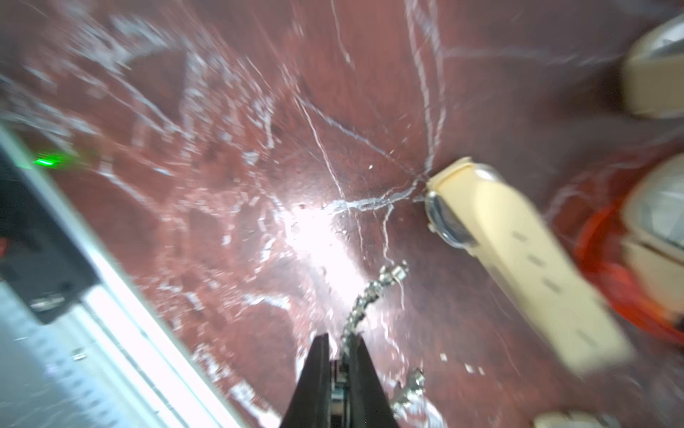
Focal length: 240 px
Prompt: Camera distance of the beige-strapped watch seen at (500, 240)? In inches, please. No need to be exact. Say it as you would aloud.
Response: Three inches

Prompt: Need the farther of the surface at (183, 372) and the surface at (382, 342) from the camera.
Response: The surface at (183, 372)

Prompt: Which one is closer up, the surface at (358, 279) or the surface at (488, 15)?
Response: The surface at (488, 15)

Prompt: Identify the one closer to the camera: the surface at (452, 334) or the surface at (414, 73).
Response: The surface at (414, 73)

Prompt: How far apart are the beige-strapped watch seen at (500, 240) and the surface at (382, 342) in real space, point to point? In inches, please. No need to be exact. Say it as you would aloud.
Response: Four inches

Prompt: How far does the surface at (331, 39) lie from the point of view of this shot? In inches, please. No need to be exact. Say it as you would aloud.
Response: Four inches

